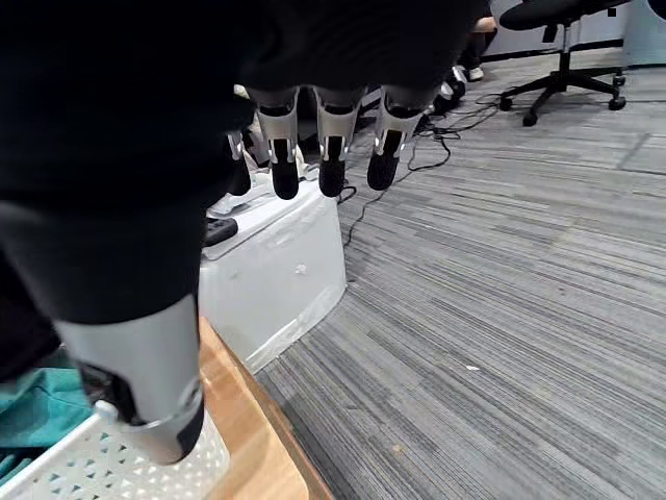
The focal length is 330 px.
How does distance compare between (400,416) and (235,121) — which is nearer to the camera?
(235,121)

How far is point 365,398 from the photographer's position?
798mm

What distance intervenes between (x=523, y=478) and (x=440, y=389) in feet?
0.706

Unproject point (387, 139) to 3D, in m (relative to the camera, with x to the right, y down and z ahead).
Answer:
(0.031, -0.055, 0.143)

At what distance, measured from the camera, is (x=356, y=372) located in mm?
862

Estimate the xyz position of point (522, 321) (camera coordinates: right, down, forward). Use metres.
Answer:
(0.516, 0.139, 0.828)

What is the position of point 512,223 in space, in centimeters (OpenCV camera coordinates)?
(66.1, -14.4, 111.7)

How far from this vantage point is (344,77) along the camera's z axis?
2.50 inches

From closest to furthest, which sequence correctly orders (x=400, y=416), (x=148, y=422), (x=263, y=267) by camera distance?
1. (x=148, y=422)
2. (x=400, y=416)
3. (x=263, y=267)

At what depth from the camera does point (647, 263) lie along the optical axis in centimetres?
84.1

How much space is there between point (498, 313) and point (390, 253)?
433 mm

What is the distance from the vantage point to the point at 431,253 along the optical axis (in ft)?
3.723

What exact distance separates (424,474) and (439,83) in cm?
74.0

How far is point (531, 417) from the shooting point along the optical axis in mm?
658

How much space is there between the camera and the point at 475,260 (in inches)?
40.86

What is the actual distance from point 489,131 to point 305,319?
1.454 m

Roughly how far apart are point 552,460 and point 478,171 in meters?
1.185

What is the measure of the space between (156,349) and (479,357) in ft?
2.805

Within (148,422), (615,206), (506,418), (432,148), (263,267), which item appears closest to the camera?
(148,422)

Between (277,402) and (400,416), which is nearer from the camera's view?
(400,416)

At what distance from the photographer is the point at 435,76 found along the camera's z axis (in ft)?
0.231

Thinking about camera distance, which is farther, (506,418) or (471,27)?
(506,418)

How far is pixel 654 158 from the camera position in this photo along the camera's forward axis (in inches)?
44.56
